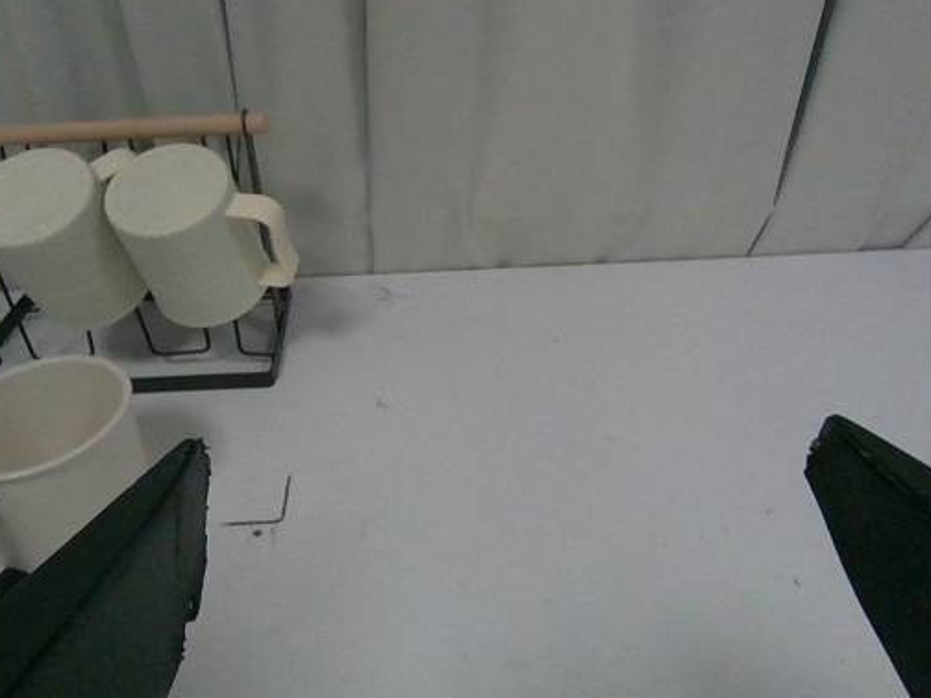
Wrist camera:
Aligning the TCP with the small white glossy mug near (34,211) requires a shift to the left.
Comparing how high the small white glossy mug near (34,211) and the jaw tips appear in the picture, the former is higher.
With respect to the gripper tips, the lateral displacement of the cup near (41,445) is 9 inches left.
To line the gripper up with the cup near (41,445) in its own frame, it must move 9 inches down.
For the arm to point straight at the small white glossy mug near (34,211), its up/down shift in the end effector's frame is 4 inches down.
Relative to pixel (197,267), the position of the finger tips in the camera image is lower.
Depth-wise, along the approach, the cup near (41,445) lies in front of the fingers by 9 inches.
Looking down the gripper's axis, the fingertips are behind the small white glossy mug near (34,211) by 12 inches.
